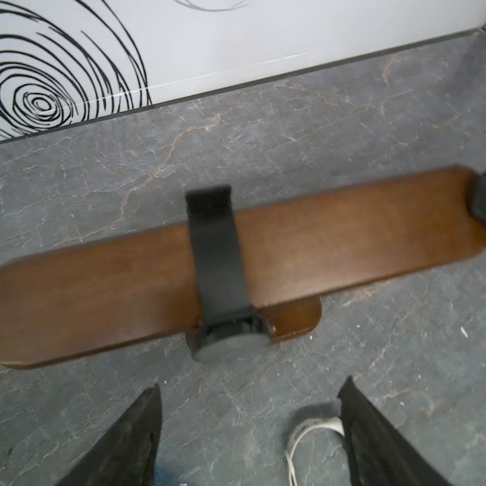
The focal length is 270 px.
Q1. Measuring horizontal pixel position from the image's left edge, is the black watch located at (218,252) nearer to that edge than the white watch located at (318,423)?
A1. Yes.

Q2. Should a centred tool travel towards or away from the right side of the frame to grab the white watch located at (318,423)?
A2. Towards.

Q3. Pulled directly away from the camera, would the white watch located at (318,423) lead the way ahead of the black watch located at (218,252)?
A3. Yes.

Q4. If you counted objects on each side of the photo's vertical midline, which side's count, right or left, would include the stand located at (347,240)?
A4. Right.

